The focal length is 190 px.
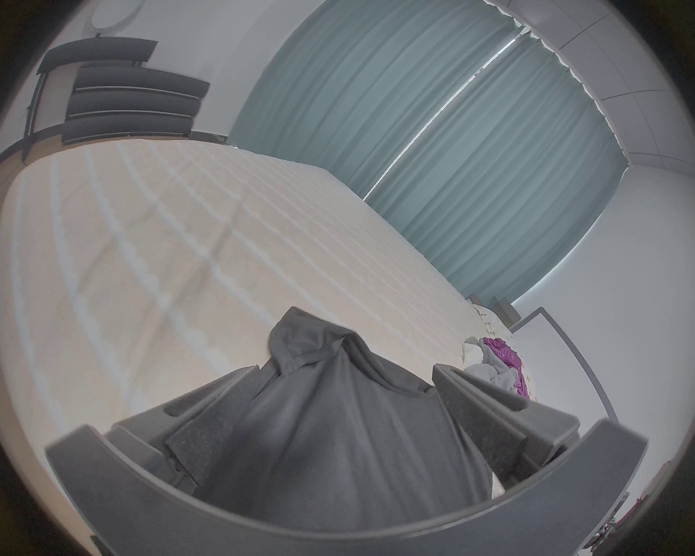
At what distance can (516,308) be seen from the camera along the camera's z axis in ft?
4.47

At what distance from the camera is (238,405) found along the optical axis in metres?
0.07

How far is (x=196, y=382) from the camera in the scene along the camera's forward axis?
0.395 feet

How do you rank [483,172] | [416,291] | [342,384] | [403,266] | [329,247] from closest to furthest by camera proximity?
1. [342,384]
2. [329,247]
3. [416,291]
4. [403,266]
5. [483,172]

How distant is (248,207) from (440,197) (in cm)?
143.5

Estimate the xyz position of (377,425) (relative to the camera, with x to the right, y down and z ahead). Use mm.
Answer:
(37, 182, 193)

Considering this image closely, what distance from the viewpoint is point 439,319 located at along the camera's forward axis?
58.6 centimetres

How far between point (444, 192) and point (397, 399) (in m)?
1.51

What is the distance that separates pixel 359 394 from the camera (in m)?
0.21

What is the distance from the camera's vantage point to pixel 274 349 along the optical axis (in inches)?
6.65

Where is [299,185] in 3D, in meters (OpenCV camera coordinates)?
(-0.168, -0.326, 0.613)

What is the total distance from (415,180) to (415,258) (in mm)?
736

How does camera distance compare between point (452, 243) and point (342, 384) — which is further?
point (452, 243)

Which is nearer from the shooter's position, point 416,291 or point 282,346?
point 282,346

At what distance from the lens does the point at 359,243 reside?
0.57 m

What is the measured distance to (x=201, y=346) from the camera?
0.469ft

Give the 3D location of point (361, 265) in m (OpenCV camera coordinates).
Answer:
(0.037, -0.033, 0.476)

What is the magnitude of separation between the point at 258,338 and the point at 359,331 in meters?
0.16

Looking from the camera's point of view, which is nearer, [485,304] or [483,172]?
[483,172]

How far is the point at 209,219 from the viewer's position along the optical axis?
245 mm

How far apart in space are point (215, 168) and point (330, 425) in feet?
1.76

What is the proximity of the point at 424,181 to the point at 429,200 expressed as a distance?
149 millimetres

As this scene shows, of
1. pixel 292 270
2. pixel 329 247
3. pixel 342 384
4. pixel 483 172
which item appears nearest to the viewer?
pixel 342 384
